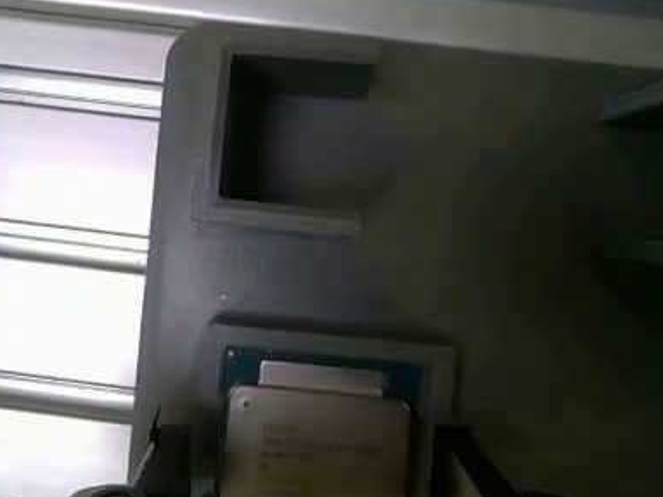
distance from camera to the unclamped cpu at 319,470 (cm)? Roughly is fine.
I'd estimate 16 cm.
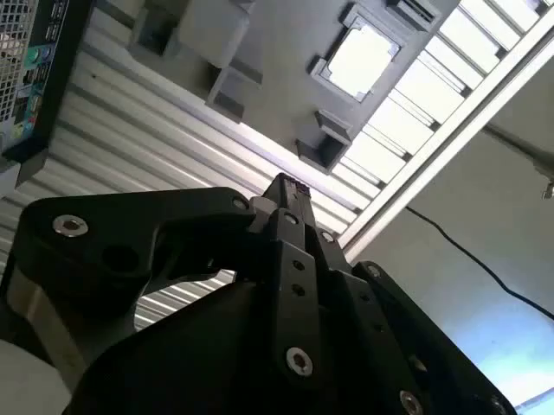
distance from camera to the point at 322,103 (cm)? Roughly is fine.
I'd estimate 32 cm.
